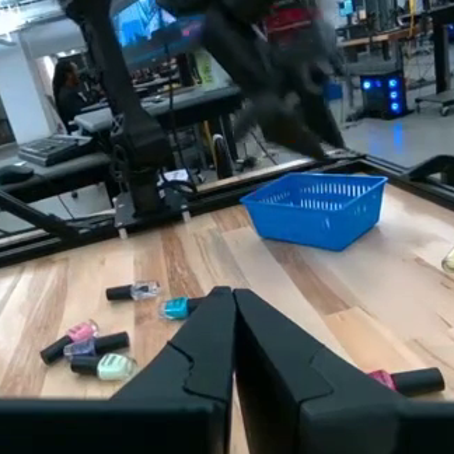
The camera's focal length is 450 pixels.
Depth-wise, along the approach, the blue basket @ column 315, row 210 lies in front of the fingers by 382 mm.
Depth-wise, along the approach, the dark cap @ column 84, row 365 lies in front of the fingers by 246 mm.
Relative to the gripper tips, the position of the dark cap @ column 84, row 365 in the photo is lower.
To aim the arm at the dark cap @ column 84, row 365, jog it 108 mm to the left and 206 mm down.
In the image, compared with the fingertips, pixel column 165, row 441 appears lower.
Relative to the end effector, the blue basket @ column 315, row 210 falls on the right.
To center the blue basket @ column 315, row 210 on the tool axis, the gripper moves 126 mm to the right and 103 mm down.
